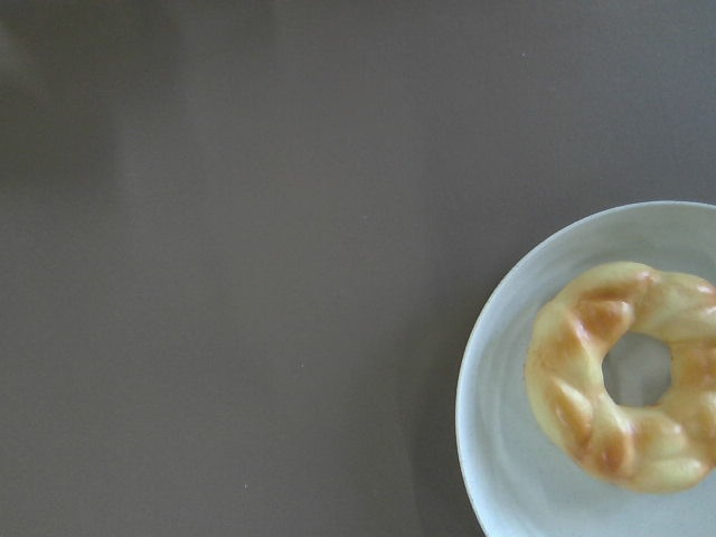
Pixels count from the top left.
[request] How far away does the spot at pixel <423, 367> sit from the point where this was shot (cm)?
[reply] Its depth is about 26 cm.
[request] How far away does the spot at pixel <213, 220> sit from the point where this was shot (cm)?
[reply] Its depth is about 28 cm.
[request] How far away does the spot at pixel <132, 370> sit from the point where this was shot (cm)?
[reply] Its depth is about 27 cm.
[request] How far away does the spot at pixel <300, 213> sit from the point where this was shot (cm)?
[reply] Its depth is about 28 cm.
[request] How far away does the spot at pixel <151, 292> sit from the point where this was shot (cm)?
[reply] Its depth is about 27 cm.
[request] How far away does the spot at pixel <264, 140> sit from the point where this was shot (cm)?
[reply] Its depth is about 28 cm.
